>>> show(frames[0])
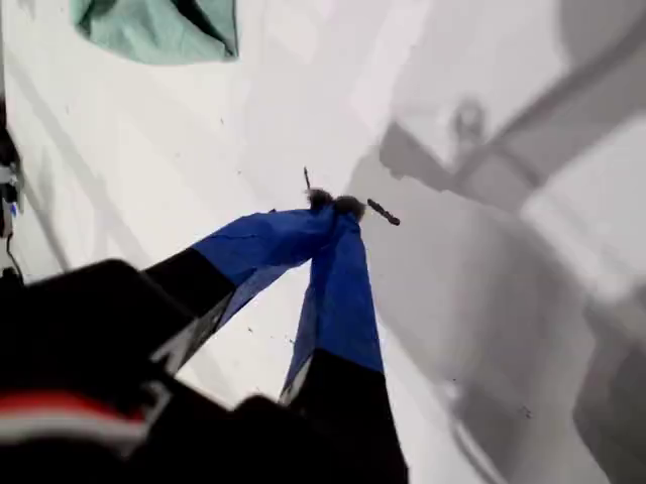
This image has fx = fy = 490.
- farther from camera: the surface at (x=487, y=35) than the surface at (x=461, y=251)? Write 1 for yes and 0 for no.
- 0
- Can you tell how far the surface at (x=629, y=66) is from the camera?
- Approximately 0.119 m
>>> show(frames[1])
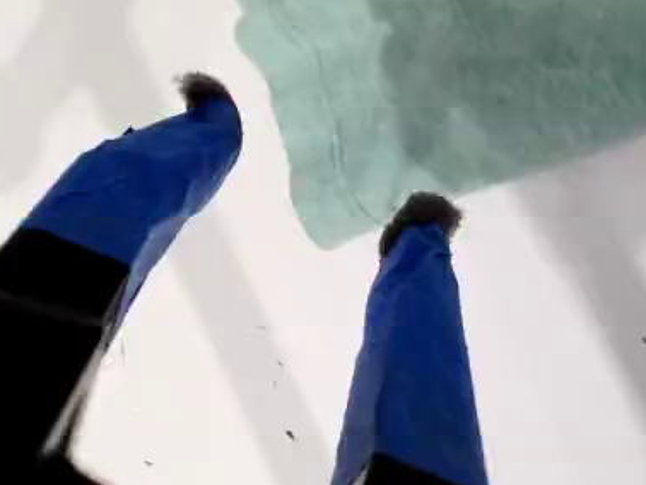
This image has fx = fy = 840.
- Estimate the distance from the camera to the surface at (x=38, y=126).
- Approximately 0.306 m
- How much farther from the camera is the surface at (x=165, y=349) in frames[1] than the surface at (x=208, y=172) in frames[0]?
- 0.054 m
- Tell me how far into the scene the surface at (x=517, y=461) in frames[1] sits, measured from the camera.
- Approximately 0.245 m
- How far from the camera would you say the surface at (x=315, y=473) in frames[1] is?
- Approximately 0.302 m
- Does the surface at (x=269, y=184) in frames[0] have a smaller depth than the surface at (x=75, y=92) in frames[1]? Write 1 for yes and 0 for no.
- 1
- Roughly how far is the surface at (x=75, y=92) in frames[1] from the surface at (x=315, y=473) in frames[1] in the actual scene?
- Approximately 0.155 m
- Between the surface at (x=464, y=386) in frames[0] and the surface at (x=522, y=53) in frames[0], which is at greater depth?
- The surface at (x=464, y=386) in frames[0]
